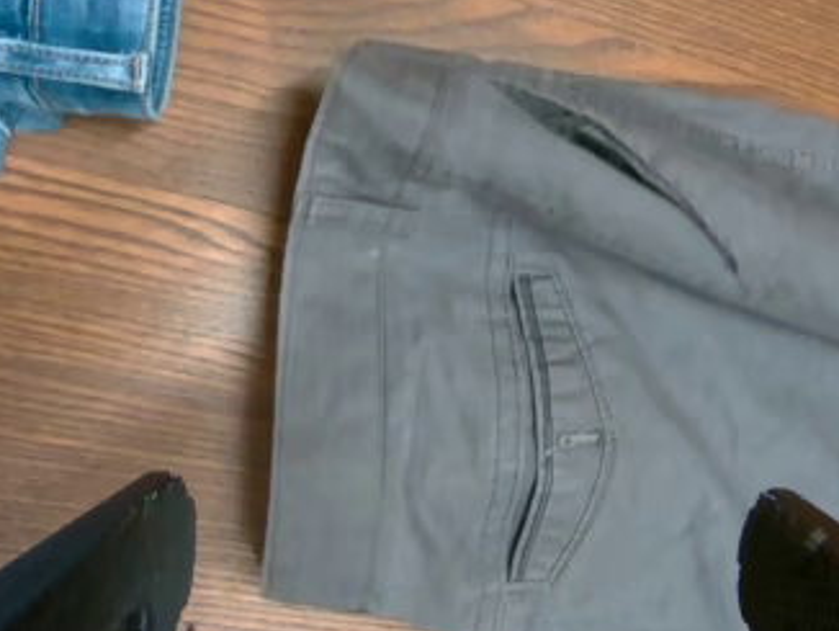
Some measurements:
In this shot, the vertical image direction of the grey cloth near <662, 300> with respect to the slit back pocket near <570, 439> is up.
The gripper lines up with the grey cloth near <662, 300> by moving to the right.
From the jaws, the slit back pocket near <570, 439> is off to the right as seen in the photo.
